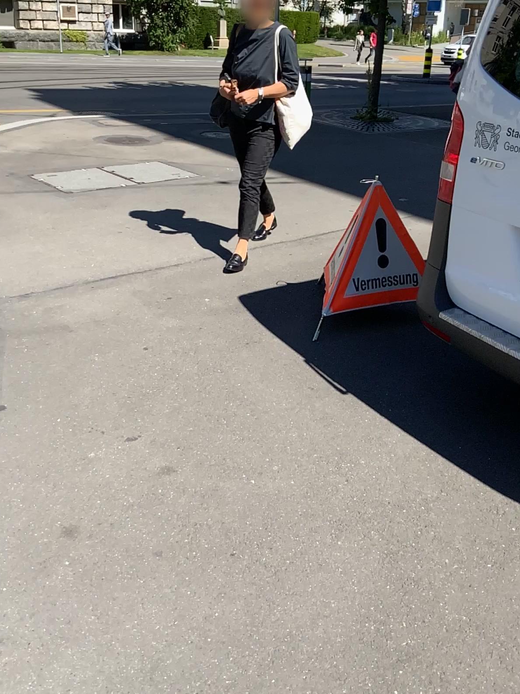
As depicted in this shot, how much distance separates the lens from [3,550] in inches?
76.2

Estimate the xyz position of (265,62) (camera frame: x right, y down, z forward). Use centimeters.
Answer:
(3, -166, 402)

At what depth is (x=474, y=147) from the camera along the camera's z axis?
2328 millimetres

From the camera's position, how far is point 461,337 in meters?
2.52

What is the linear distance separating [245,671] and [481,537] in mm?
842

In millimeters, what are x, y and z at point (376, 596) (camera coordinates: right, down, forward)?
(303, 648, 1849)

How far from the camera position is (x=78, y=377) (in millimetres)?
2824

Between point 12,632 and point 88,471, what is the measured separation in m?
0.64

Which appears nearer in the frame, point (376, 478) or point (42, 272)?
point (376, 478)

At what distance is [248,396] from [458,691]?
4.55 ft

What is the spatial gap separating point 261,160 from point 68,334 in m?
1.63

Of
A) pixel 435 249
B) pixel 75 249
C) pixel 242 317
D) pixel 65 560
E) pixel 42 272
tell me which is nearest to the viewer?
pixel 65 560

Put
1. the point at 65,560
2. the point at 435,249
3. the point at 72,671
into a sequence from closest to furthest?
the point at 72,671
the point at 65,560
the point at 435,249

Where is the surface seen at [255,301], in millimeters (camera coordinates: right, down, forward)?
(-24, -239, 3665)

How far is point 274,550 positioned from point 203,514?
258 mm

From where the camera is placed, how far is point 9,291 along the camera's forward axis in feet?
11.9

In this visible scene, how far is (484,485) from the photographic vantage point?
2314 millimetres

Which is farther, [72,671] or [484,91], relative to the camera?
[484,91]

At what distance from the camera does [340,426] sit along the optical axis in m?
2.60

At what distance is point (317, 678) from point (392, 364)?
1.71m

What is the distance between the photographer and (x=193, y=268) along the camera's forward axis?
4090mm

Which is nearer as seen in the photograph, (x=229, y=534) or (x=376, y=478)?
(x=229, y=534)

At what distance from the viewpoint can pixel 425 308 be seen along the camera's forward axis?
2647 millimetres
